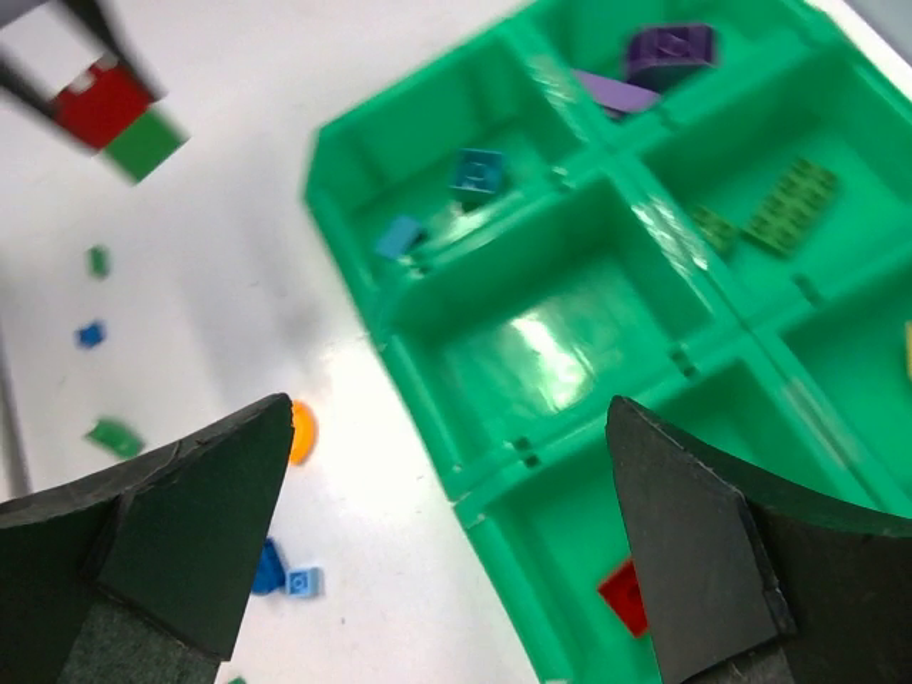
In the frame, is the green brick at (x=150, y=141) right or left of the jaws? Return JSON. Answer: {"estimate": "left"}
Taking the green brick at (x=150, y=141) as the fixed target, in which direction, right or left, must the purple brick at (x=666, y=53) travel within the frame? Return JSON. Answer: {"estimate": "left"}
Which horizontal direction in the frame leads the green tray at (x=559, y=298) to the green brick at (x=150, y=141)? Return JSON. Answer: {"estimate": "left"}
